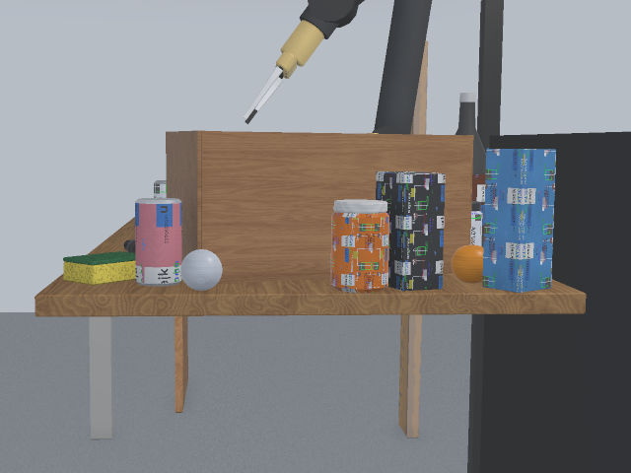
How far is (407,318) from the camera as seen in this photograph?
11.314 feet

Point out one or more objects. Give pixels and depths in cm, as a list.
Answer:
- box (414,228): 129.5 cm
- jar (360,245): 126.8 cm

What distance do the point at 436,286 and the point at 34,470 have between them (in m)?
2.193

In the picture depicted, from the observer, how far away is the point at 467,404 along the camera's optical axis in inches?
154.51

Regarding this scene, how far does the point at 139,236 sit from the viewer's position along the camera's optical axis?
1.314 m

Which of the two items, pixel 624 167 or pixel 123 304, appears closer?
pixel 123 304

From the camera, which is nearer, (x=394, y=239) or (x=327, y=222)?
(x=394, y=239)

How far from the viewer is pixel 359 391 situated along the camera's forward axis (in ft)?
13.478

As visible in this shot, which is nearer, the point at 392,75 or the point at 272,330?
the point at 392,75

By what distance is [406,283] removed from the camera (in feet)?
4.262

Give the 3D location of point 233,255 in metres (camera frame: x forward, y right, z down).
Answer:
(1.352, -0.119, 0.028)

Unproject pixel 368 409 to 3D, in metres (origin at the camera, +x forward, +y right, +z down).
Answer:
(3.834, 0.217, 0.713)

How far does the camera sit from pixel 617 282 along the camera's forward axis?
185.4 cm

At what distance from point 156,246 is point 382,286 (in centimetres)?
32.0

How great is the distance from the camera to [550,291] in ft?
4.310

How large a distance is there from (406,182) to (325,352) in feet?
12.009

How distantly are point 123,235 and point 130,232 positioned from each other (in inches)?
2.72

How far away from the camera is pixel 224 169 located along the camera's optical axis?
1.334m
